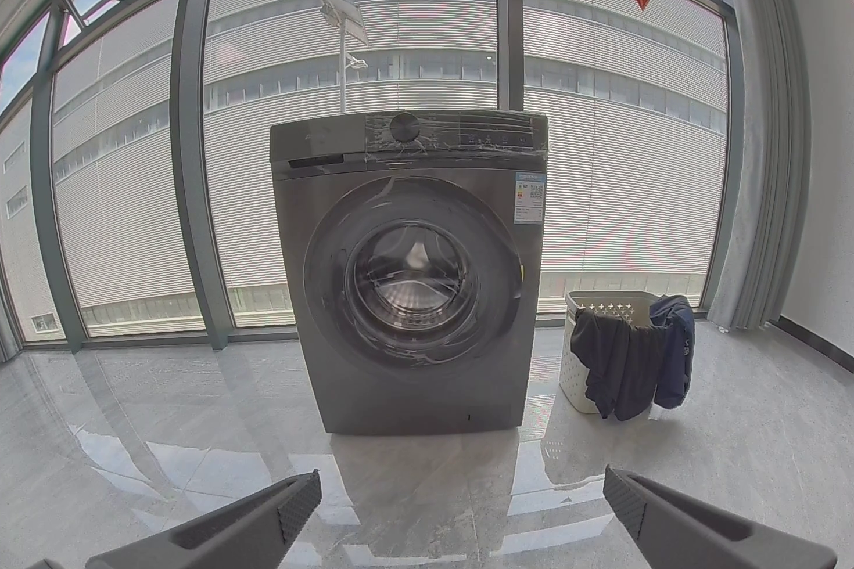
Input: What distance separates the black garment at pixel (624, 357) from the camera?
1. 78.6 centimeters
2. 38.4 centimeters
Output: 1.
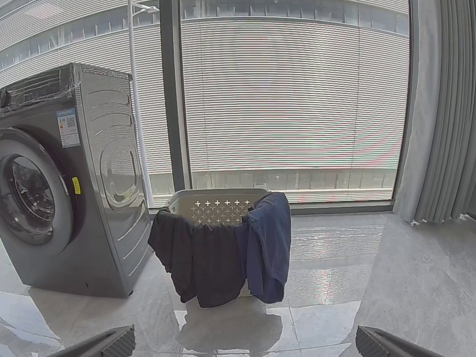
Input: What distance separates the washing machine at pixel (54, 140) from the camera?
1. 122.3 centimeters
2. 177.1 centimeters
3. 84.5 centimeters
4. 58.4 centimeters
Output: 4.
